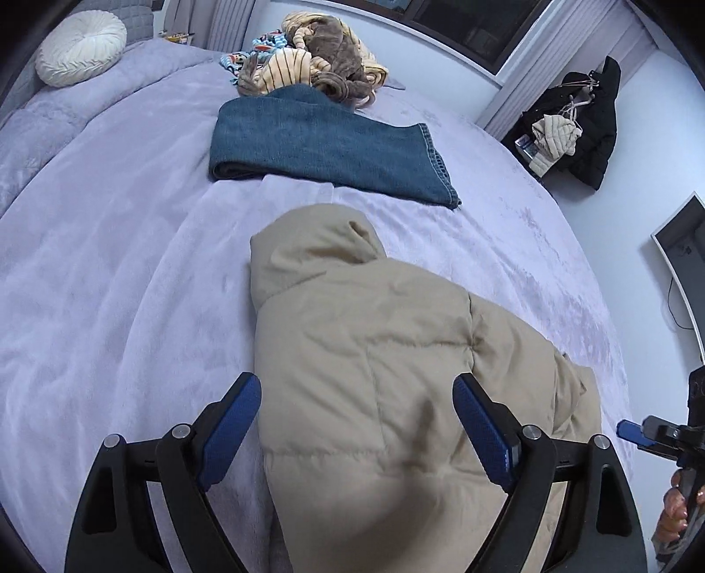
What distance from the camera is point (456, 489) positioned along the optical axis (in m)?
0.117

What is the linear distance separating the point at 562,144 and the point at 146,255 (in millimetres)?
1877

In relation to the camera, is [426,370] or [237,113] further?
[237,113]

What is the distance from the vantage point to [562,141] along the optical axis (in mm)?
1037

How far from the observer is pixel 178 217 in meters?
0.244

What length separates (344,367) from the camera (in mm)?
151

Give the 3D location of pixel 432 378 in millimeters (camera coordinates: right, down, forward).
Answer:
(46, 45, 151)

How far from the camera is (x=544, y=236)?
26.21 inches

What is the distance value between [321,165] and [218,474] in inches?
15.50

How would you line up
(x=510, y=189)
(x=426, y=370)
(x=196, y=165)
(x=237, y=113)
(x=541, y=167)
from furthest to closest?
(x=541, y=167), (x=510, y=189), (x=237, y=113), (x=196, y=165), (x=426, y=370)

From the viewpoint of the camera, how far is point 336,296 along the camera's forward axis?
17.7cm

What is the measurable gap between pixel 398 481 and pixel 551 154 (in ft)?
6.007

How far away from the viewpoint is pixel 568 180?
137.6cm

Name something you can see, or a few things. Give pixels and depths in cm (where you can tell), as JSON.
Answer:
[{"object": "screen", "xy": [683, 273]}, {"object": "lavender bed cover", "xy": [110, 265]}, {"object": "black coat", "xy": [586, 128]}, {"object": "beige puffer jacket", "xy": [375, 344], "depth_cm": 15.9}, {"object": "round white cushion", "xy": [79, 46]}]

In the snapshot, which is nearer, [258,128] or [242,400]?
[242,400]

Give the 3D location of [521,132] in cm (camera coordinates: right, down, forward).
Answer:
(109.7, -109.9, 127.1)

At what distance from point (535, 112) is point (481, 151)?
953mm

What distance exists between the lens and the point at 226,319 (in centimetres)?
22.2
